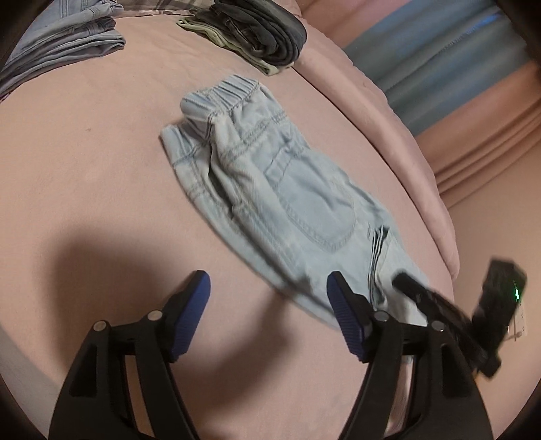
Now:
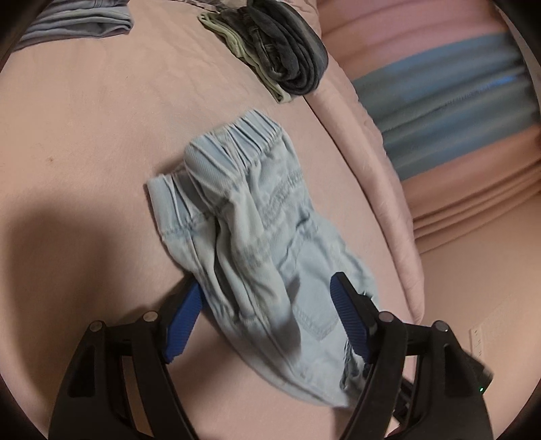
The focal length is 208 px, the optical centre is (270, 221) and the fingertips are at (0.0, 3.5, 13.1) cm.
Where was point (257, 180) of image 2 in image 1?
[239, 116]
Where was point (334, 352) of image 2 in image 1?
[351, 270]
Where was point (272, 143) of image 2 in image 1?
[251, 93]
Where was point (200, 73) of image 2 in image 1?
[191, 63]
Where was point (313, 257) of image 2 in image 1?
[305, 173]
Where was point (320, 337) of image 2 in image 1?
[329, 250]
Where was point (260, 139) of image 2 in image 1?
[241, 92]
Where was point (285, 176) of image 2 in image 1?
[268, 116]
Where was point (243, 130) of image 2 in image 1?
[226, 88]
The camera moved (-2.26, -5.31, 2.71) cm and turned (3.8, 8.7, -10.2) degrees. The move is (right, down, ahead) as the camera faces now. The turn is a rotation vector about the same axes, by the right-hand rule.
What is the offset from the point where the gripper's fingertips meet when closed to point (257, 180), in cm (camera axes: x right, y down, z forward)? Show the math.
Same point in image 1: (239, 116)
Lens distortion: too large to triangulate
Estimated depth ≈ 12.0 cm
Right of the camera = (x − centre x) × depth / focal length = (257 − 270) × 12.0 / 208 = -0.8 cm
Down from the camera = (y − centre y) × depth / focal length = (180 − 221) × 12.0 / 208 = -2.4 cm
From the fingertips = (right, down, depth) − fingertips = (-0.8, -2.4, 12.0) − (0.0, 3.5, 13.1) = (-0.8, -5.9, -1.1) cm
Would the fingertips close on that exact spot? no
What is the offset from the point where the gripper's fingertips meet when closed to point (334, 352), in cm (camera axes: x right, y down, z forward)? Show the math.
Same point in image 1: (351, 270)
Lens distortion: too large to triangulate
Estimated depth ≈ 15.8 cm
Right of the camera ≈ 6.0 cm
Down from the camera ≈ 12.1 cm
From the fingertips = (right, down, depth) − fingertips = (6.0, 12.1, 15.8) − (0.0, 3.5, 13.1) = (6.0, 8.6, 2.7) cm
Would the fingertips close on that exact spot? no
